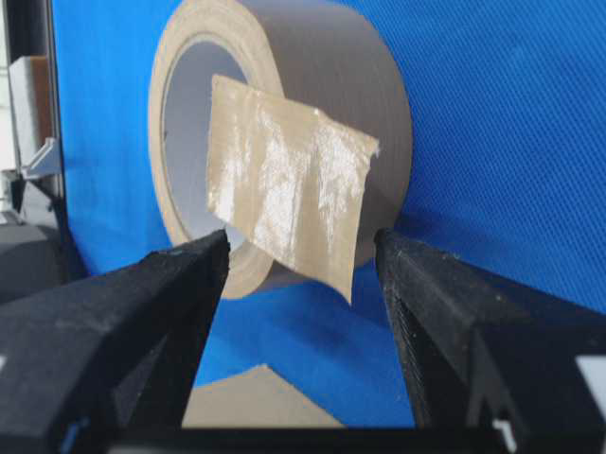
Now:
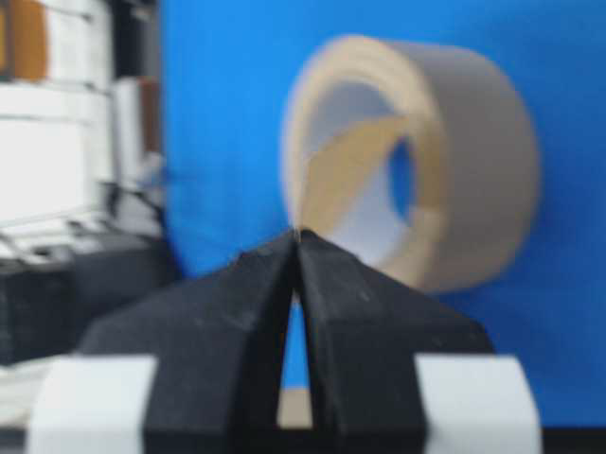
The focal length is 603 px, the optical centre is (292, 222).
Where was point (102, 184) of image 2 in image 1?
[3, 173]
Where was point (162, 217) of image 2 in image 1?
[62, 207]
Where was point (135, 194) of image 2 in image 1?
[35, 183]
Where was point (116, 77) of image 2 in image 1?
[12, 56]
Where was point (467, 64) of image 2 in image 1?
[324, 16]
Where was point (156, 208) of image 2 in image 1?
[58, 198]
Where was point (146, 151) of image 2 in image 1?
[42, 137]
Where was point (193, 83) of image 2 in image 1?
[81, 59]
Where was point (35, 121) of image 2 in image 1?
out of view
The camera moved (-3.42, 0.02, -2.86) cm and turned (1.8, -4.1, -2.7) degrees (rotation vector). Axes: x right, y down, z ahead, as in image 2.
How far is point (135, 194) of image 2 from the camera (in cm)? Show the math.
In image 1: (35, 183)
Lens distortion: small
Without the rotation = (35, 183) rotated by (-1.8, 4.1, 2.7) degrees = (87, 192)
Parallax in x = 87 − 135 = -48 px
Pixels from centre = 87 − 292 = -205 px
Depth = (focal length × move right − pixels from centre × move ahead) / parallax = (603 × (-3.42) − (-205) × (-2.86)) / (-48) = (-2062.26 − 586.3) / (-48) = -2648.56 / (-48) = 55.2 cm
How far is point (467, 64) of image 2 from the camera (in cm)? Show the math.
In image 1: (324, 16)
Lens distortion: small
Without the rotation = (324, 16) rotated by (-1.8, 4.1, 2.7) degrees = (376, 38)
Parallax in x = 376 − 467 = -91 px
Pixels from centre = 376 − 292 = 84 px
Depth = (focal length × move right − pixels from centre × move ahead) / parallax = (603 × (-3.42) − 84 × (-2.86)) / (-91) = (-2062.26 − (-240.24)) / (-91) = -1822.02 / (-91) = 20.0 cm
